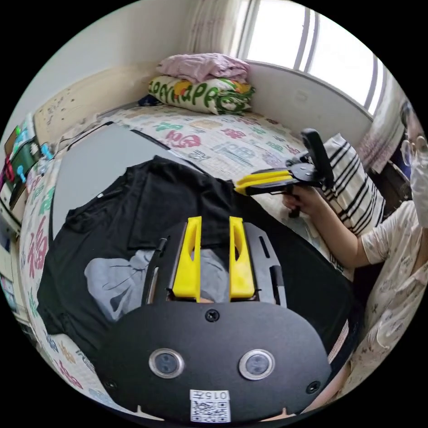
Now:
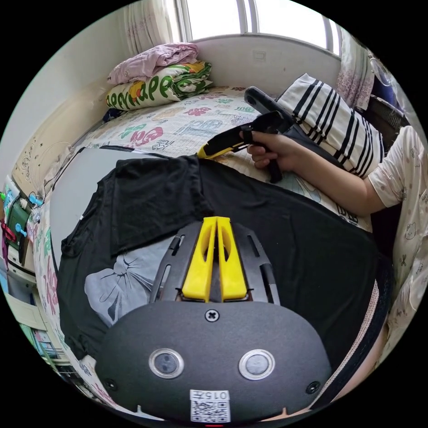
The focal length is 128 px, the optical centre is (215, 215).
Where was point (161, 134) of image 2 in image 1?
[198, 144]
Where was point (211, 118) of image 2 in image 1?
[246, 146]
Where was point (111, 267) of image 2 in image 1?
[128, 259]
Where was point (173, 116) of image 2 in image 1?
[211, 130]
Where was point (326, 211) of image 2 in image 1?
[321, 257]
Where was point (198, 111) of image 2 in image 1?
[234, 133]
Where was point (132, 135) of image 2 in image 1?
[168, 133]
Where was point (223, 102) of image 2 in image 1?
[257, 132]
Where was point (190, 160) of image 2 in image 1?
[225, 184]
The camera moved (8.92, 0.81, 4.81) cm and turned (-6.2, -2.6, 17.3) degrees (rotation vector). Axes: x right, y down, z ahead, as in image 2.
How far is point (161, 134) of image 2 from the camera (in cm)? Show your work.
Same point in image 1: (198, 144)
Lens distortion: too large to triangulate
Depth ≈ 54.0 cm
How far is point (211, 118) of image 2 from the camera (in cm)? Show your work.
Same point in image 1: (246, 146)
Lens distortion: too large to triangulate
Depth ≈ 58.5 cm
